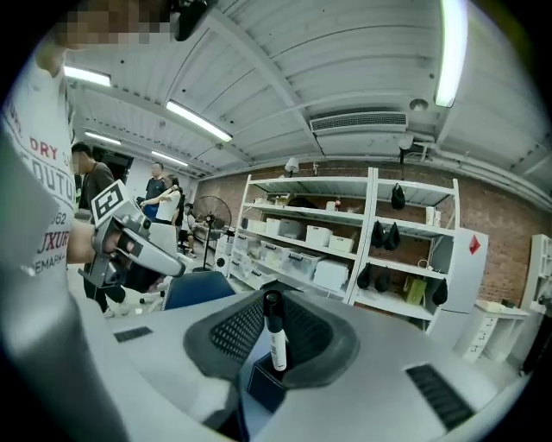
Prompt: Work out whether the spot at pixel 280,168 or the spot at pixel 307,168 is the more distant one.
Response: The spot at pixel 280,168

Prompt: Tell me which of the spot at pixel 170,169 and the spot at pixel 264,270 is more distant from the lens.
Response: The spot at pixel 170,169

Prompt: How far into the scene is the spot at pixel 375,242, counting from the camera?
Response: 1.06 m

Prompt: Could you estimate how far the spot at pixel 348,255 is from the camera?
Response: 1.21 m

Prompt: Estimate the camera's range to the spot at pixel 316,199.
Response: 2.10 m

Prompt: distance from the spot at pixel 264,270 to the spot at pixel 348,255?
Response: 1.17 m

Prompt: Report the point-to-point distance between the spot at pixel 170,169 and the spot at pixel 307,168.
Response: 5.20 m

